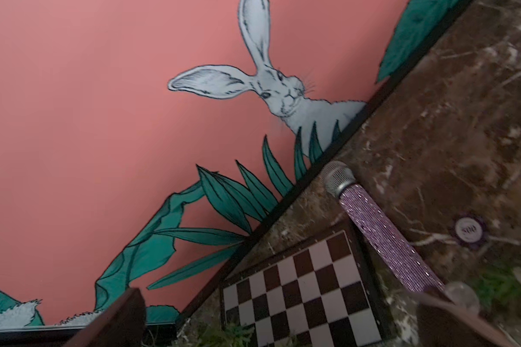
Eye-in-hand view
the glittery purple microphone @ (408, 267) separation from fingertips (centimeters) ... 31.3
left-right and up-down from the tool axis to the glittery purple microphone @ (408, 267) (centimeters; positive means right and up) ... [15.6, -20.0]
